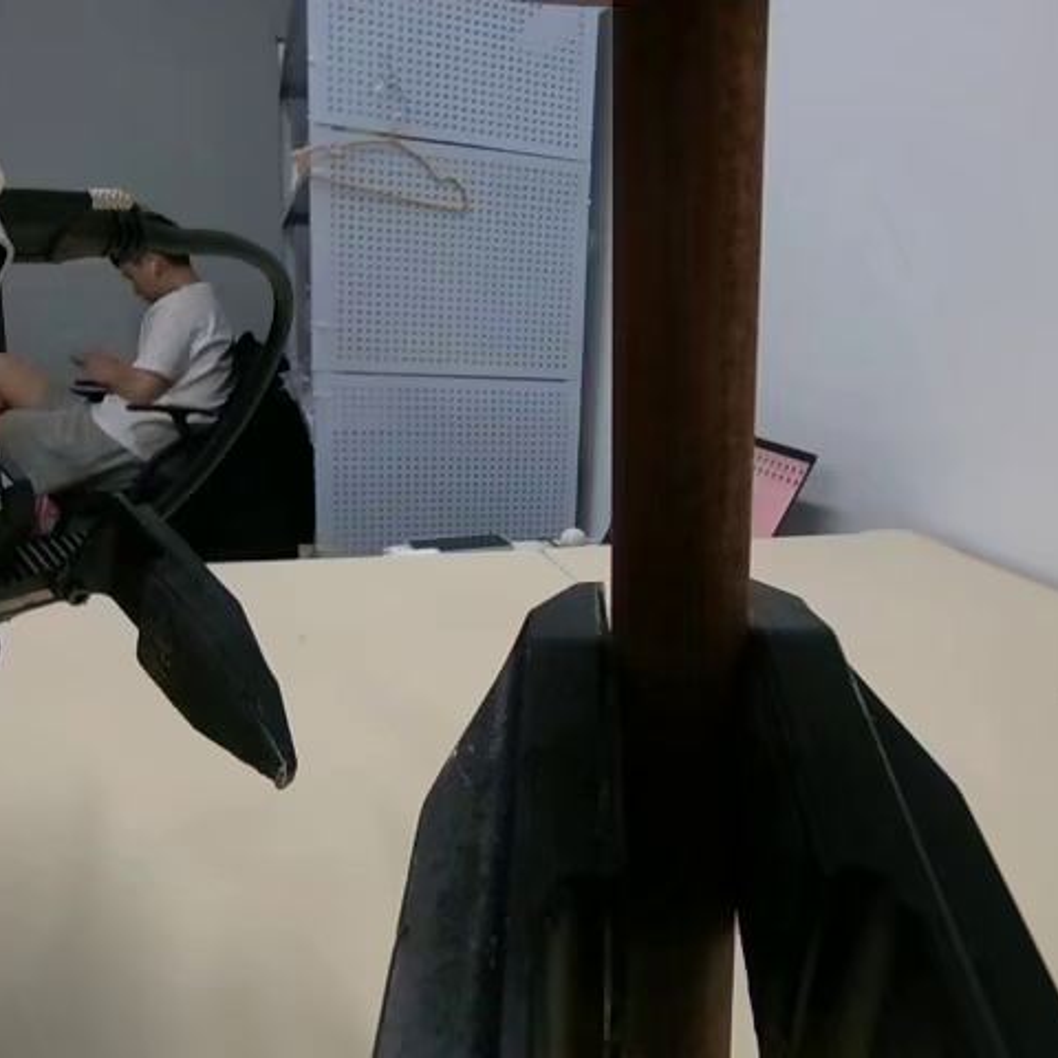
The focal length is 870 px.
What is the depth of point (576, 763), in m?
0.06
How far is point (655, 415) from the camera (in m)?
0.07
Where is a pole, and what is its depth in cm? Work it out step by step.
Position in the image: (688, 56)
Endpoints: (613, 529), (750, 529)
Span in the image = 750 - 613 = 137 px
Real span ~ 1.1 cm
Depth = focal length * real span / span in the image = 870 * 1.1 / 137 = 7.0 cm
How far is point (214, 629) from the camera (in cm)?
16.6
